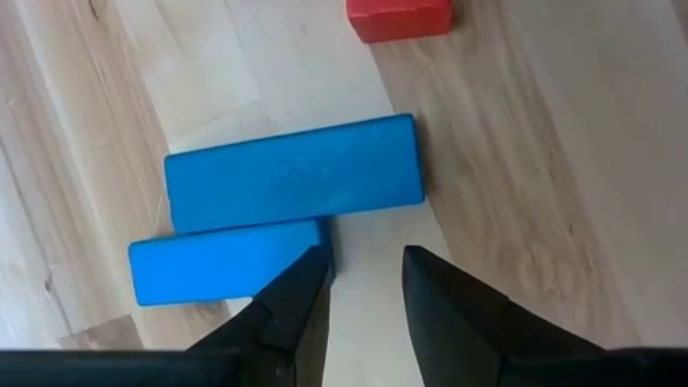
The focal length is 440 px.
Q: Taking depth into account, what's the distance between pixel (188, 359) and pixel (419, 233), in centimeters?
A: approximately 13 centimeters
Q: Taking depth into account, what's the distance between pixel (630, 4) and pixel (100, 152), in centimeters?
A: approximately 20 centimeters
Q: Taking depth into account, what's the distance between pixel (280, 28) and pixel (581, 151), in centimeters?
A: approximately 11 centimeters
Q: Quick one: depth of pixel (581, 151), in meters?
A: approximately 0.14 meters
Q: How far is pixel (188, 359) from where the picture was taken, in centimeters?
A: approximately 4 centimeters
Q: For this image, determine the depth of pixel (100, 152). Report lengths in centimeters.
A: approximately 18 centimeters
